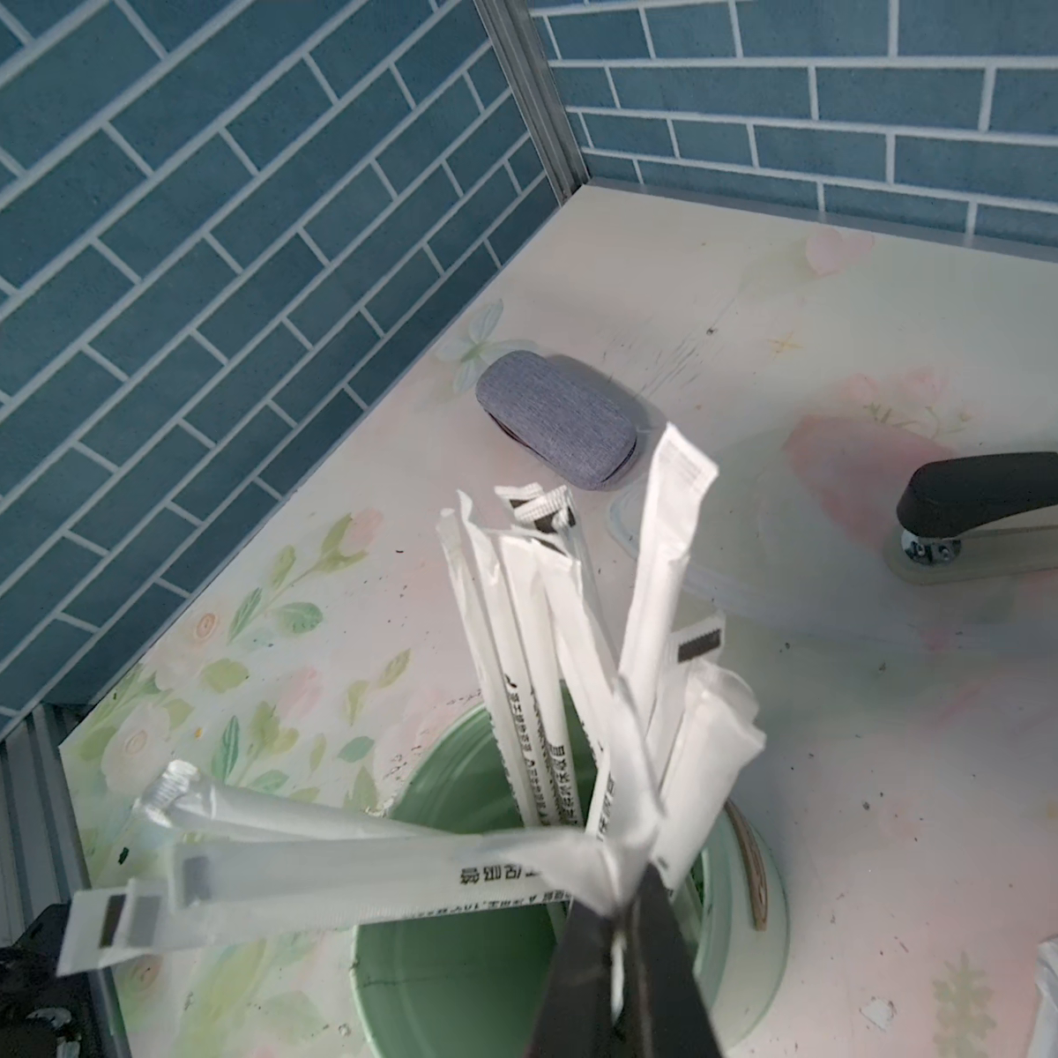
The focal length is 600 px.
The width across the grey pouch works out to 59 millimeters.
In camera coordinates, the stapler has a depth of 267 millimeters.
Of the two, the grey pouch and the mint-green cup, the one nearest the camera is the mint-green cup.
